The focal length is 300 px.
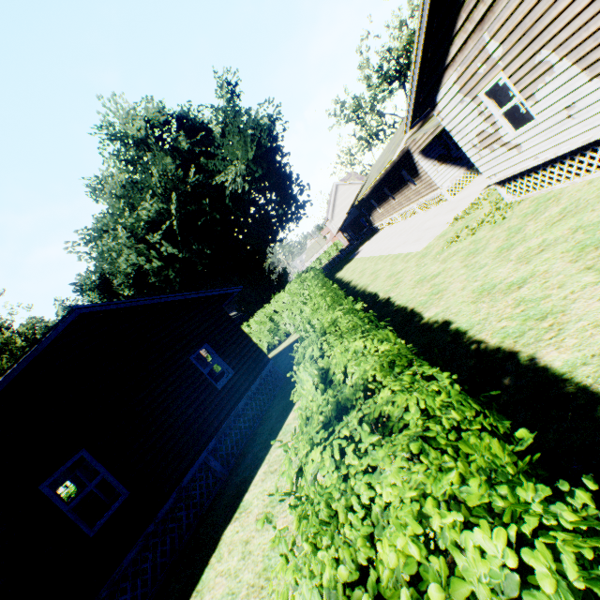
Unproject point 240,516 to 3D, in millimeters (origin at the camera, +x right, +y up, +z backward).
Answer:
(-1362, -4944, -6863)

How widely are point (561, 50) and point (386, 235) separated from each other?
23.1 m

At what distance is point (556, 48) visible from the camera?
6203 mm

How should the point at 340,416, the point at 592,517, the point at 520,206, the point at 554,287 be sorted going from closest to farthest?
the point at 592,517, the point at 340,416, the point at 554,287, the point at 520,206

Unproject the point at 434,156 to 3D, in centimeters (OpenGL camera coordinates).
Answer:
(839, 898, -1872)

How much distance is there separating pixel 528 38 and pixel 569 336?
21.8ft

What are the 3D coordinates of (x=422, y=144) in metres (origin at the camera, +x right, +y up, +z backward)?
(6.98, 8.85, -17.11)

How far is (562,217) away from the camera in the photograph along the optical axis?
712cm

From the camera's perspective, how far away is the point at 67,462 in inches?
275

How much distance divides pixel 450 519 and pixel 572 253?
6.74m

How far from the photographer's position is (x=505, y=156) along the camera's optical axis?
366 inches

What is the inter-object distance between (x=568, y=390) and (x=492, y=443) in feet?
11.2

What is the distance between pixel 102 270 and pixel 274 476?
2898 cm

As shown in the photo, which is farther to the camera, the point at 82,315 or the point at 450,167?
the point at 450,167

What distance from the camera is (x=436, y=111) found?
1031 centimetres

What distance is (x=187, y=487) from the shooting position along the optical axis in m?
8.49

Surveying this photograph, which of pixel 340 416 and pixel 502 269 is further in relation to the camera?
pixel 502 269

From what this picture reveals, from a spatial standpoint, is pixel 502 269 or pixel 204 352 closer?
pixel 502 269

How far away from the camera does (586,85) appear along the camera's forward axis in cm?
625

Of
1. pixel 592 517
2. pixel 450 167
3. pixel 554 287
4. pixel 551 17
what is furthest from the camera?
pixel 450 167

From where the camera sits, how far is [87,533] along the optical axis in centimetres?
657

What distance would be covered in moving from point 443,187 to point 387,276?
8.34m

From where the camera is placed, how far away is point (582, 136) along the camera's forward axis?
7.04 m
